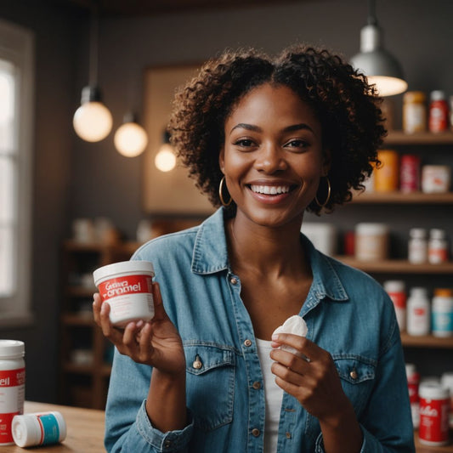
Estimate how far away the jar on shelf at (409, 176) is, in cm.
349.8
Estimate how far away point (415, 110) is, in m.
3.475
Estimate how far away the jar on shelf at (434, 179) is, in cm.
346.3
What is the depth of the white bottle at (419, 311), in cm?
330.7
